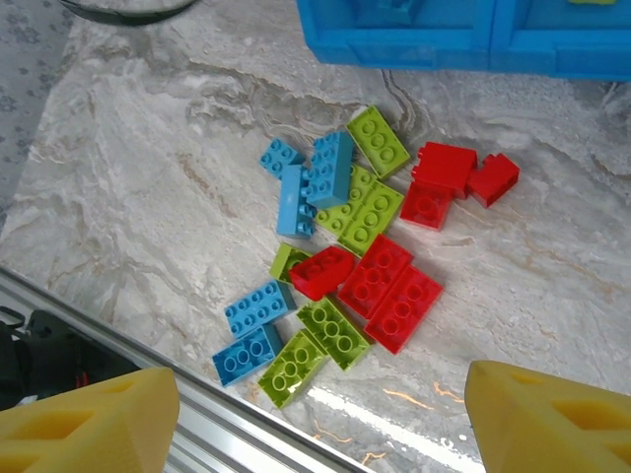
The estimated distance from the surface at (174, 37) to the metal rail at (196, 414) is 45.4 cm.
Comparing how far the surface at (514, 336) and the metal rail at (196, 414) are from the camera, the farther is the metal rail at (196, 414).
The straight-line distance between the surface at (78, 60) and the surface at (584, 67) is 64.5 cm.
